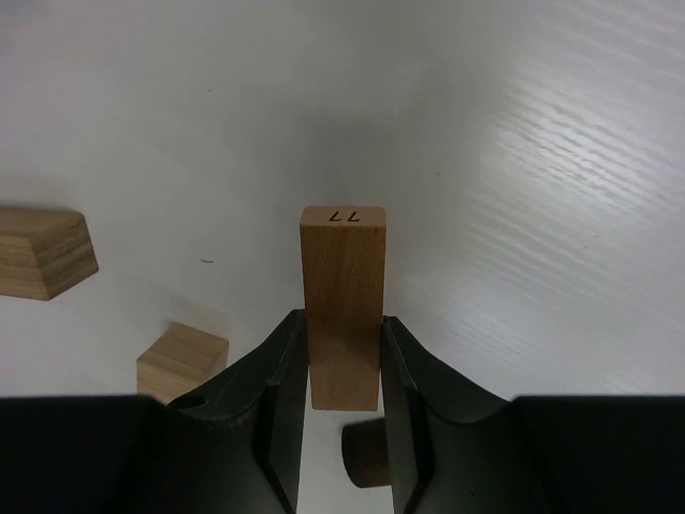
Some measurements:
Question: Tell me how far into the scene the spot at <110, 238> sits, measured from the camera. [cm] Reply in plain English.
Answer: Somewhere near 19.6 centimetres.

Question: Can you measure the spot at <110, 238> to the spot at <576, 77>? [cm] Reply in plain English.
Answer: Straight line: 19.7 centimetres.

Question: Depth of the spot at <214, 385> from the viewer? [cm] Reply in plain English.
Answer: Somewhere near 8.3 centimetres.

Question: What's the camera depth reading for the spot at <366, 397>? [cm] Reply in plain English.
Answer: I'd say 14.9 centimetres.

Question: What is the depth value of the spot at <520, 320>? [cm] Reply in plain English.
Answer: The spot at <520, 320> sits about 16.6 centimetres away.

